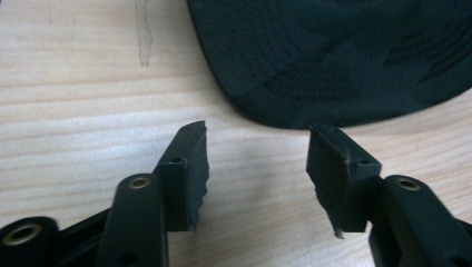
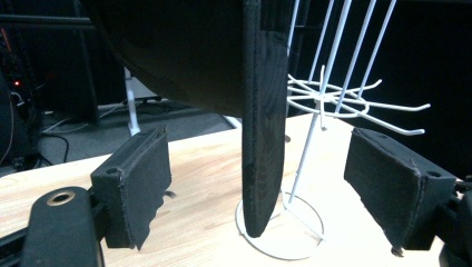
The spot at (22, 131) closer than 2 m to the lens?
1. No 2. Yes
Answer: 2
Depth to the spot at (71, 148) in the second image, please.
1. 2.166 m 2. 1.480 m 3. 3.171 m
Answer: 2
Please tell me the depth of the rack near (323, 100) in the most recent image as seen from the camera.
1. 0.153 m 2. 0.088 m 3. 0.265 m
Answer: 3
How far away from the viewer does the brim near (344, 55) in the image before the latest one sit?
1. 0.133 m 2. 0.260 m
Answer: 1
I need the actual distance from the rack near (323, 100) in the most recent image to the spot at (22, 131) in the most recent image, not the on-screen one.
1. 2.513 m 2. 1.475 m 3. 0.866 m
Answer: 2
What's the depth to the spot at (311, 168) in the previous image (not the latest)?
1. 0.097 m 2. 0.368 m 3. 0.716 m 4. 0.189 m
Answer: 1
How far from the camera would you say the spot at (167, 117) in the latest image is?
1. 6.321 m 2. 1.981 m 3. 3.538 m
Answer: 2
